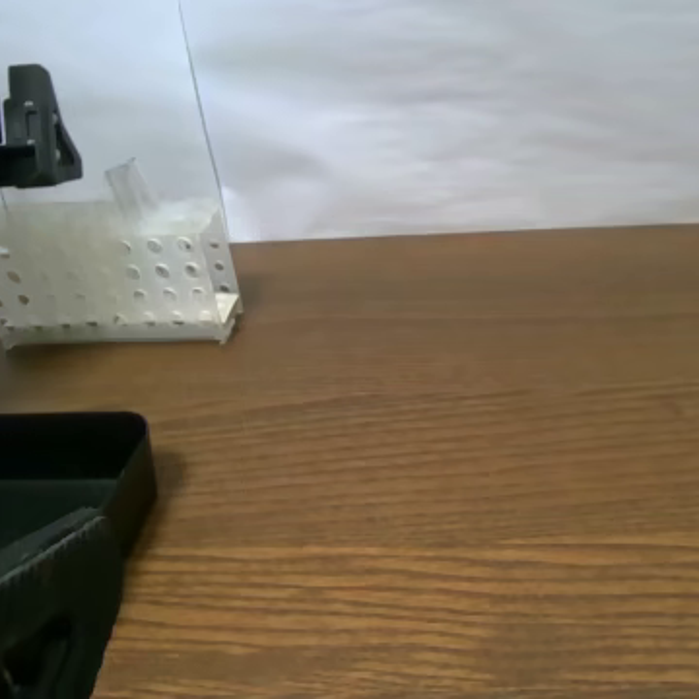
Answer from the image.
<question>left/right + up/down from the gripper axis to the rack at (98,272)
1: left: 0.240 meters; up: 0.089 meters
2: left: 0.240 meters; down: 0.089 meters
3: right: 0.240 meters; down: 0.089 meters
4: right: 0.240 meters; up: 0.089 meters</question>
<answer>2: left: 0.240 meters; down: 0.089 meters</answer>
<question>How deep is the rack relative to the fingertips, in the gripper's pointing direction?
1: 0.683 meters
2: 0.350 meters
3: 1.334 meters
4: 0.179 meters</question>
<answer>2: 0.350 meters</answer>
